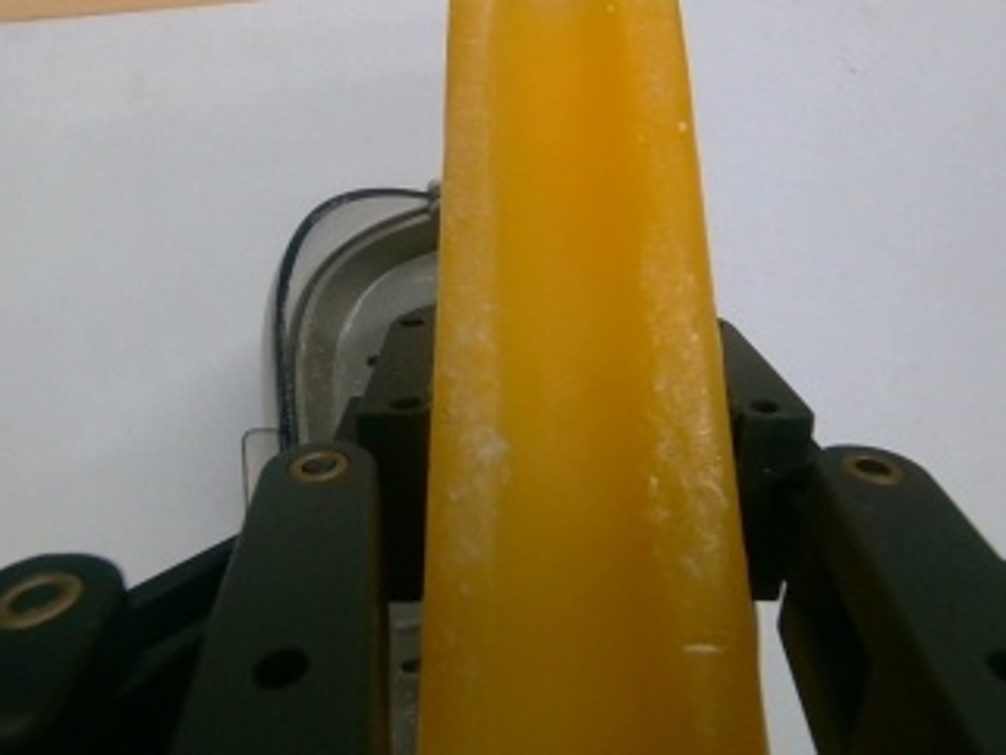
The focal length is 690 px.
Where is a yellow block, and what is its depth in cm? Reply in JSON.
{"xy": [592, 643], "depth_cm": 6.6}
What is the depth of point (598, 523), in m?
0.070
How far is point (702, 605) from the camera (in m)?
0.068
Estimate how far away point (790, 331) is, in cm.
20.5
